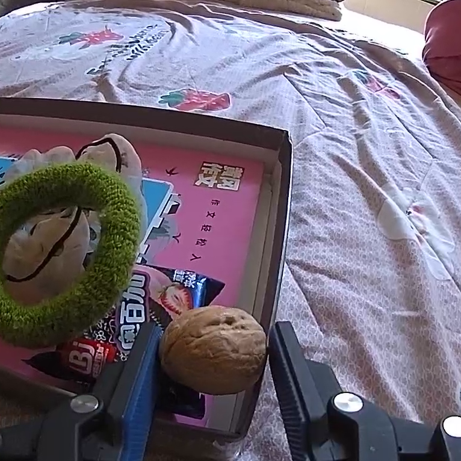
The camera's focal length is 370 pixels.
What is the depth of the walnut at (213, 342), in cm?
11.4
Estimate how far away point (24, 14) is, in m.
0.694
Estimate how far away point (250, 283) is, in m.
0.189
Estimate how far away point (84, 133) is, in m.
0.294
